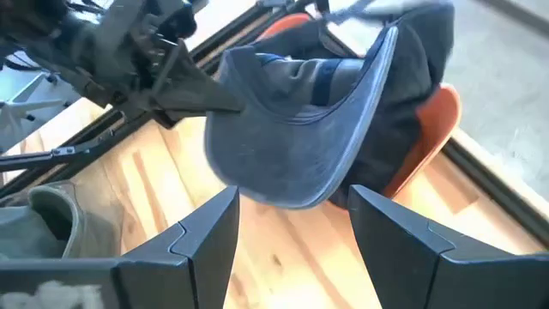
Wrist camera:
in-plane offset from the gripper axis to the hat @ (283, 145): 3mm left, then 20mm down
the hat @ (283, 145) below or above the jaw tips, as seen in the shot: above
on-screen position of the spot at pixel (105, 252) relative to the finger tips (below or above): below
